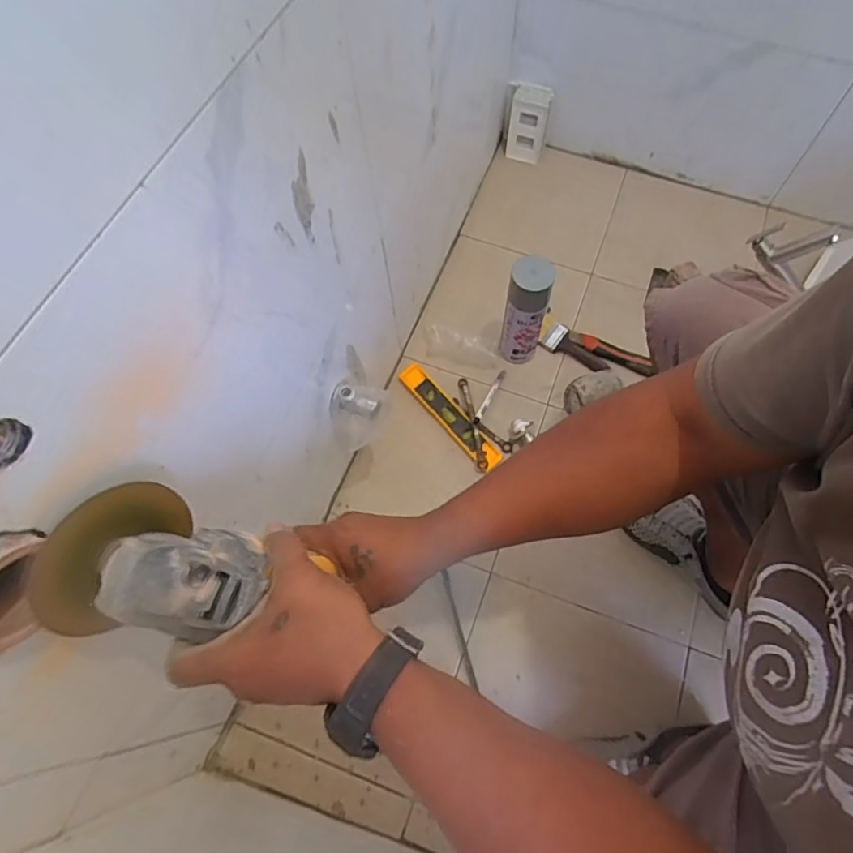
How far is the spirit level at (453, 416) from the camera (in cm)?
88.3
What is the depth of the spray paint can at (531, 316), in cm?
86.4
